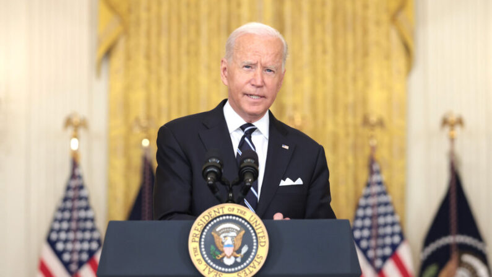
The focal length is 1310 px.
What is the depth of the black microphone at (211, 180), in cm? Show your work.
Opposite edges: (214, 151), (214, 196)
Actual size parallel to the image plane ≈ 14.9 cm
Size in pixels = 196 - 151 = 45 px
Depth = focal length * actual size / size in pixels = 1310 * 14.9 / 45 = 433.8 cm
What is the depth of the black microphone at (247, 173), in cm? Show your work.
Opposite edges: (247, 149), (252, 206)
Actual size parallel to the image plane ≈ 19.3 cm
Size in pixels = sqrt((252 - 247)^2 + (206 - 149)^2) = 57 px
Depth = focal length * actual size / size in pixels = 1310 * 19.3 / 57 = 443.6 cm
